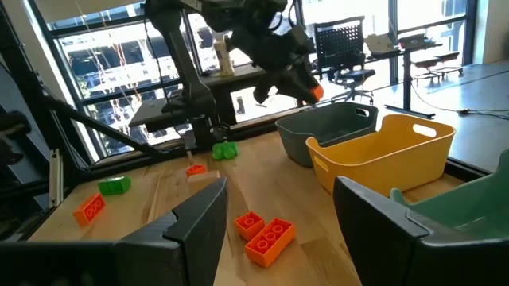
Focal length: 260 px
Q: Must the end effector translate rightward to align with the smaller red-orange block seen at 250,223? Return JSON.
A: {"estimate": false}
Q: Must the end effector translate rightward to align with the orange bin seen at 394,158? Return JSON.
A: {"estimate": true}
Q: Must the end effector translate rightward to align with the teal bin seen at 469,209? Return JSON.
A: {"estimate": true}
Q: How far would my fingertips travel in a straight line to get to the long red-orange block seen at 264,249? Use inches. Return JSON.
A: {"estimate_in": 9.1}
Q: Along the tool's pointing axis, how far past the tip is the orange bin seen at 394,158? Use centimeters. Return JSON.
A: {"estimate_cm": 22.3}
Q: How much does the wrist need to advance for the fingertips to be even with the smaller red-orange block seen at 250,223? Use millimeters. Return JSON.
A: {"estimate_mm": 212}
